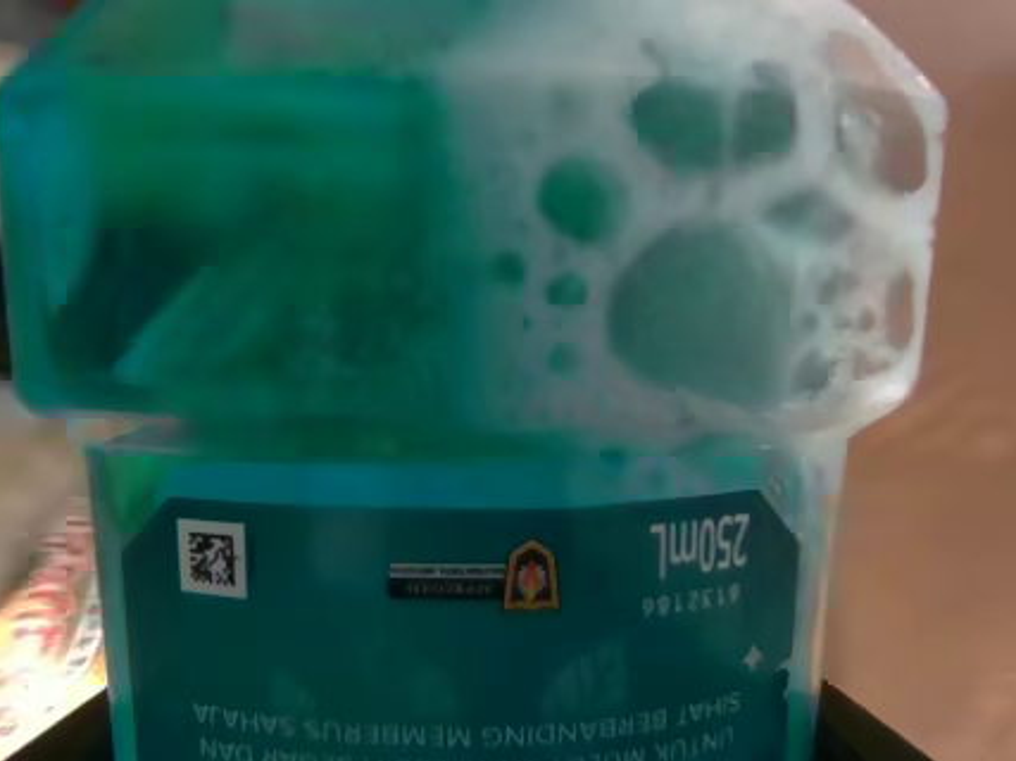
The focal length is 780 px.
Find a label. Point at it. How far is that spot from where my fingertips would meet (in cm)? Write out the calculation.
Where the fingertips would meet: pixel (444, 703), depth ≈ 9.5 cm
Label: pixel (450, 678), depth ≈ 5.9 cm
Ahead = object depth − fingertip depth = 5.9 − 9.5 = -3.6 cm
Right of the fingertips ≈ 0.1 cm
Down from the fingertips ≈ -1.5 cm
Distance = √(ahead² + right² + down²) = √((-3.6)² + 0.1² + (-1.5)²) = 3.9 cm
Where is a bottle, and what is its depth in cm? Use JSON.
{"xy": [472, 260], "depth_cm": 6.2}
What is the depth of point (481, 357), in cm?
6.3
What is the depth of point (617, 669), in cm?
6.1
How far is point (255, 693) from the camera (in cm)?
6.1
